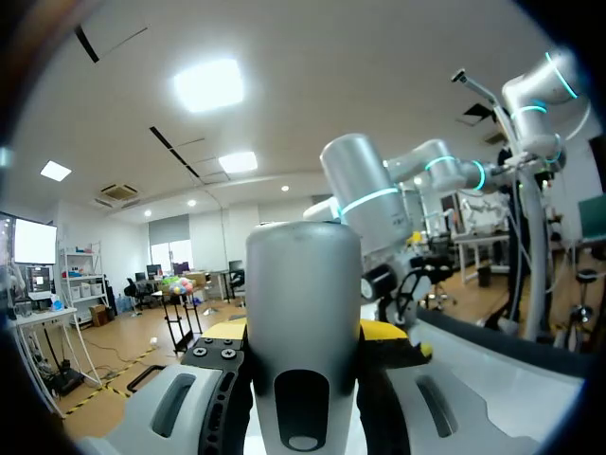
- Order the spot at pixel (313, 106) and the spot at pixel (290, 172) by distance to the camera: which is closest? Tell me briefly.
- Looks like the spot at pixel (313, 106).
- So how far is the spot at pixel (284, 126) from the spot at pixel (290, 172)? [feet] Tell me briefly.
- It's about 5.4 ft.
- What's the 3D distance the spot at pixel (190, 331) to the spot at pixel (182, 143)? [feet] Tell me briefly.
- Straight line: 8.4 ft.
- How far back from the lens is the spot at pixel (311, 72)? [feet] Tell me briefly.
- 4.9 ft, roughly.
- Hey, which is nearer the camera, the spot at pixel (182, 143) or the spot at pixel (269, 164)? Tell me briefly.
- It looks like the spot at pixel (182, 143) is nearer.
- Quick one: depth of the spot at pixel (190, 331)? [feet] Tell me briefly.
- I'd say 7.2 ft.
